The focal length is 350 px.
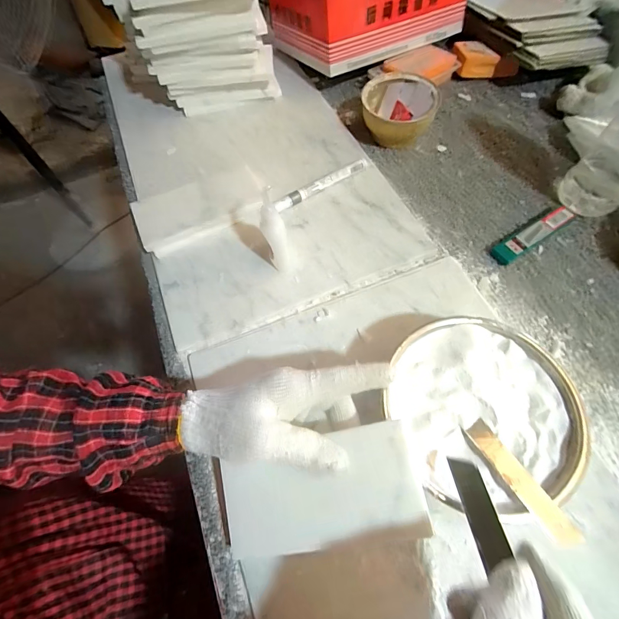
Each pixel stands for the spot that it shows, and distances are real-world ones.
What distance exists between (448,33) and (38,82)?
2.153 metres

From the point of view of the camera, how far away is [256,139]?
481 millimetres

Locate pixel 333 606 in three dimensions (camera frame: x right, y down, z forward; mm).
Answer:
(18, 221, 257)

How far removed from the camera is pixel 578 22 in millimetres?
524

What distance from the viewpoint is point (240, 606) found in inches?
10.36

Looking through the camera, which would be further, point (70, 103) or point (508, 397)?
point (70, 103)

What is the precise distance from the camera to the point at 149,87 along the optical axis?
572 millimetres

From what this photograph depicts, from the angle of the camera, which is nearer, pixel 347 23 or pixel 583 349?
pixel 583 349

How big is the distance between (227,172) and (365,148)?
19.7cm

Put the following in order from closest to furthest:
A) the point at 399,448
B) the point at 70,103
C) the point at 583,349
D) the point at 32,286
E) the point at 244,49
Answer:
the point at 399,448 < the point at 583,349 < the point at 244,49 < the point at 32,286 < the point at 70,103

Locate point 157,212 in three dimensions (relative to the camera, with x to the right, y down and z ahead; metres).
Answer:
(-0.181, -0.115, 0.411)

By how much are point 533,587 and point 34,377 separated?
1.106 feet

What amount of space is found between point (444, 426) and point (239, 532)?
0.582 ft

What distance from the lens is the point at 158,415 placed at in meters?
0.260

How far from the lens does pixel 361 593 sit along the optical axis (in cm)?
25.9

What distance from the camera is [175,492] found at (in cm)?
51.5

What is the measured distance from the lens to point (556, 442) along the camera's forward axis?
258 millimetres

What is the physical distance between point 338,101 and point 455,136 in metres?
0.181

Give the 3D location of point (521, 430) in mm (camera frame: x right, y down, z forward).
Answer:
(161, 92, 264)

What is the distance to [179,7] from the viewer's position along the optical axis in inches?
15.71

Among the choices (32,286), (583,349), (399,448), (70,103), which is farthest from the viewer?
(70,103)

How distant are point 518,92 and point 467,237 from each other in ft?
1.015
